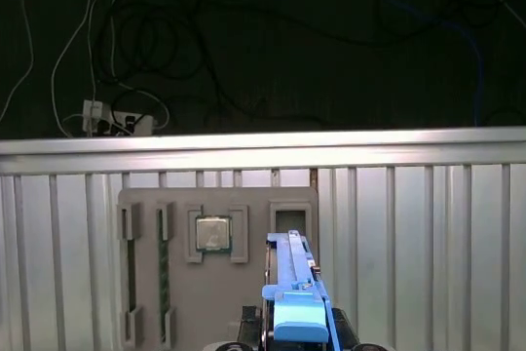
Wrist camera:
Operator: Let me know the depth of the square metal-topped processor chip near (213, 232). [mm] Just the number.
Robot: 388
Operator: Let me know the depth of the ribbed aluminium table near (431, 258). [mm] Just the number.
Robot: 403
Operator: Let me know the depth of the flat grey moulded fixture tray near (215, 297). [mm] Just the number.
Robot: 402
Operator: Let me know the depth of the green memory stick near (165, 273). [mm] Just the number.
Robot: 396
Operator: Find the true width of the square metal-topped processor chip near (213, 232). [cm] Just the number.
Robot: 3.3
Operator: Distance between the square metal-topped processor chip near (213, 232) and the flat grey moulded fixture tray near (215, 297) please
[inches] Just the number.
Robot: 2.8
